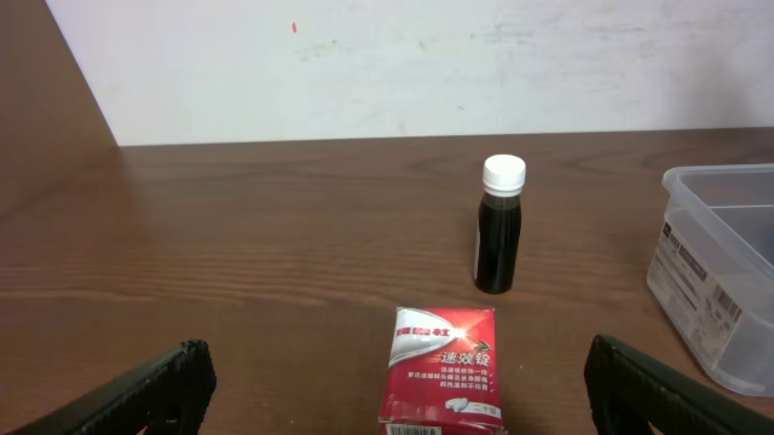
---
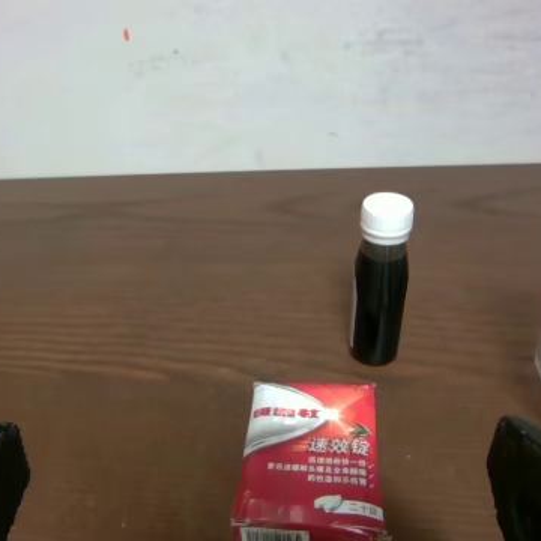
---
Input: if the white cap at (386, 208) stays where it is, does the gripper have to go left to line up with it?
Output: nope
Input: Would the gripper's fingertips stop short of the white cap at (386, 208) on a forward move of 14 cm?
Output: yep
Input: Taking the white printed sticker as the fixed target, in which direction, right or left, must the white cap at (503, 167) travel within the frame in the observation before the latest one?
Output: right
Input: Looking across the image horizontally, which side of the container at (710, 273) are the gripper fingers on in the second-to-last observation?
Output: left
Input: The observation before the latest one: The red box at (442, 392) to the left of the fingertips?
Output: nope
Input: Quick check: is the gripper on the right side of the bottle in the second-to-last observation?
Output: nope
